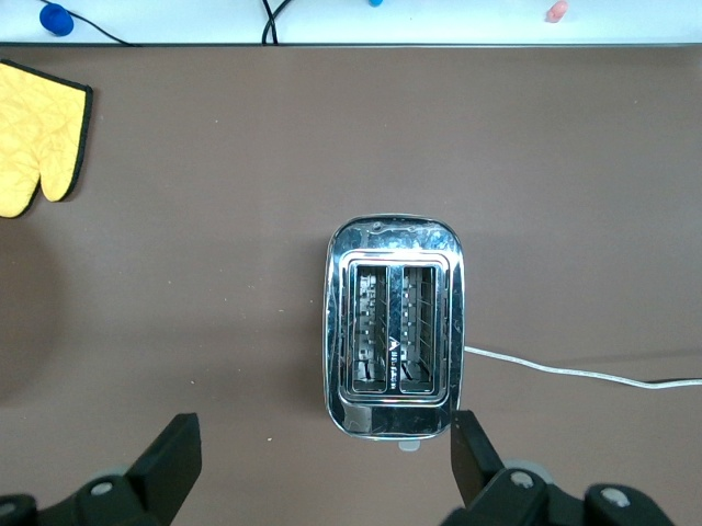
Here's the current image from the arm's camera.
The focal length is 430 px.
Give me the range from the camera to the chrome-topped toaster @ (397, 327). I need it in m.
0.463 meters

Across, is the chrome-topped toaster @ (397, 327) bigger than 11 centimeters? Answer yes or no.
yes

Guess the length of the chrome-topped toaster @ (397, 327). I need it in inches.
9.7 inches

